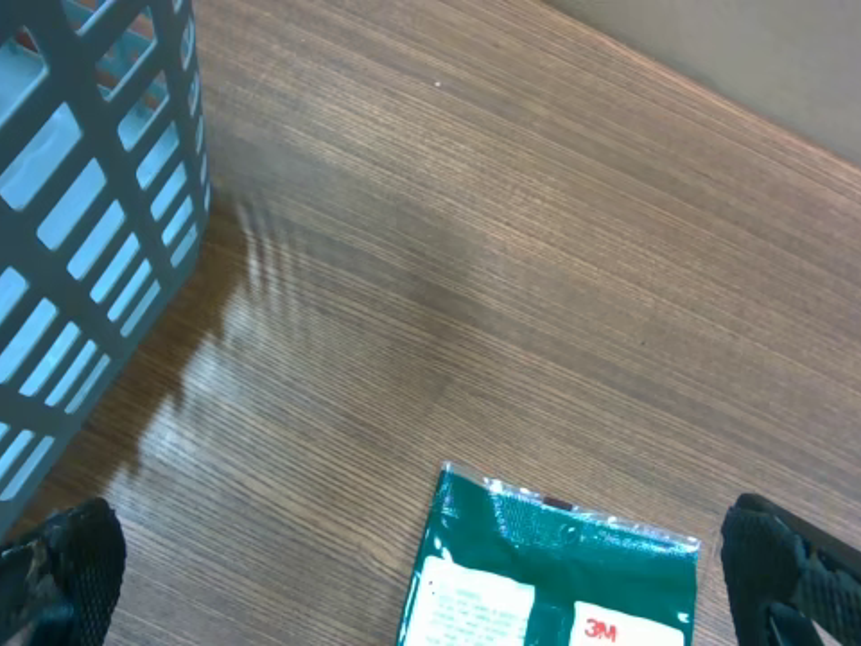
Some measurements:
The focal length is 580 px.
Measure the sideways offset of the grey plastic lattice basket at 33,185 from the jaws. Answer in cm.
9.8 cm to the left
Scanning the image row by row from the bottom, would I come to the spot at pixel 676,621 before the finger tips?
yes
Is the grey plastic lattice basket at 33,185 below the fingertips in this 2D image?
no
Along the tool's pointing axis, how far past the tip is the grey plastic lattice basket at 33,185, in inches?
~2.9 in
